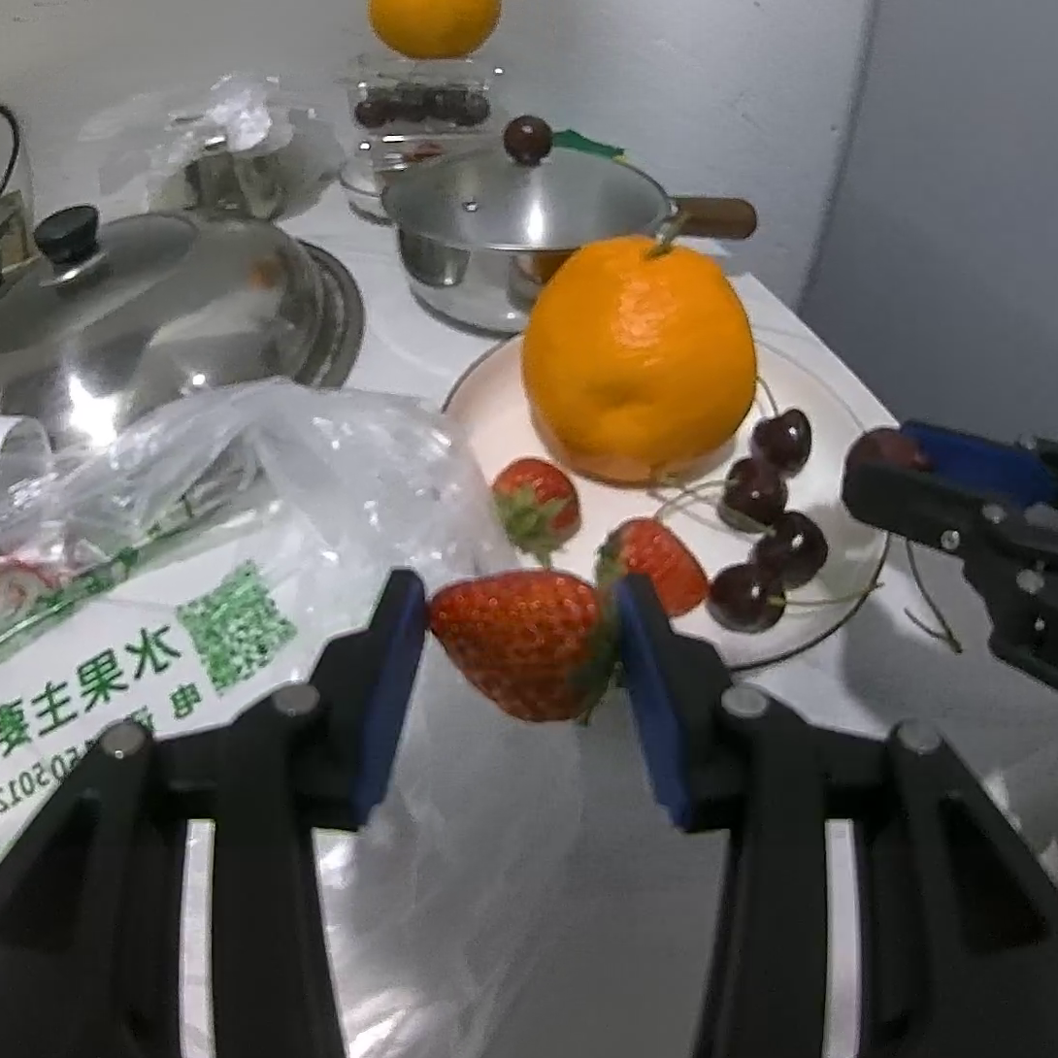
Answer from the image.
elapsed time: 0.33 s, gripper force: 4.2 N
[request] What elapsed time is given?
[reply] The elapsed time given is 0.33 s.
[request] Looking at this photo, is the red strawberry at x=519, y=647 or the object at x=149, y=591 farther from where the picture was taken? Answer in a sentence.
[reply] The object at x=149, y=591 is further.
[request] Any idea how wide the red strawberry at x=519, y=647 is? Tell me briefly.
[reply] Around 33 mm, I'd say.
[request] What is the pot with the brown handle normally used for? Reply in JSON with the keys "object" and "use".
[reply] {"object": "pot", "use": "cooking food"}
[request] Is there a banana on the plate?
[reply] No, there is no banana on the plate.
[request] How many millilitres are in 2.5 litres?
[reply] There are 2500 millilitres in 2.5 litres.
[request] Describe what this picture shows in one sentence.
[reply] A gripper with blue-lined fingers holds a piece of fruit in front of a table with a plate of fruit, metal cookware and a clear plastic bag with green printing.
